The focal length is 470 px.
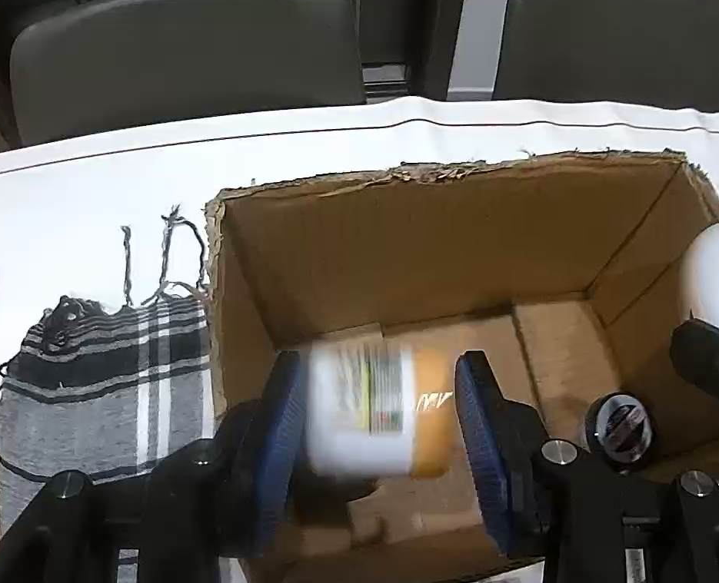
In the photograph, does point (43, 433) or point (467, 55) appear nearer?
point (43, 433)

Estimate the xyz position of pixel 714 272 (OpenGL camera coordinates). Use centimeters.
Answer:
(10.9, 0.3, -11.6)

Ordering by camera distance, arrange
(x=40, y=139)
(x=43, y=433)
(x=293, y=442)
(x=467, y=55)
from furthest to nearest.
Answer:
(x=467, y=55), (x=40, y=139), (x=43, y=433), (x=293, y=442)

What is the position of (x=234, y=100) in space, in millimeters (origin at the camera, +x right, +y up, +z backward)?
(-122, 182, -418)

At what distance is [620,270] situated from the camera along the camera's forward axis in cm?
27.3

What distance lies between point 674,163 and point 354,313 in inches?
7.83

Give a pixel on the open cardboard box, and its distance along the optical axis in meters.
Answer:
(447, 260), 0.242 meters

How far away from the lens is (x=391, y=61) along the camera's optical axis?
1.545 m

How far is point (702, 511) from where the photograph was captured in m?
0.057

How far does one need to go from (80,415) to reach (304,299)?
0.603 feet

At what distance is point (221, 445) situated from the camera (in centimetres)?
8.4

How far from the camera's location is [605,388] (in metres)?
0.285

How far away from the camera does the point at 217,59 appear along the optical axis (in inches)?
15.39

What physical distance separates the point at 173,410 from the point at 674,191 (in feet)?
1.063

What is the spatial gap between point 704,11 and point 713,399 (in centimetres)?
53.9

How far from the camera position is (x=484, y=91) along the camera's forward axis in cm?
140.4

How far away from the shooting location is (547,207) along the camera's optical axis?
214 millimetres

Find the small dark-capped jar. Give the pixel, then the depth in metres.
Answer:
(620,425), 0.253 metres
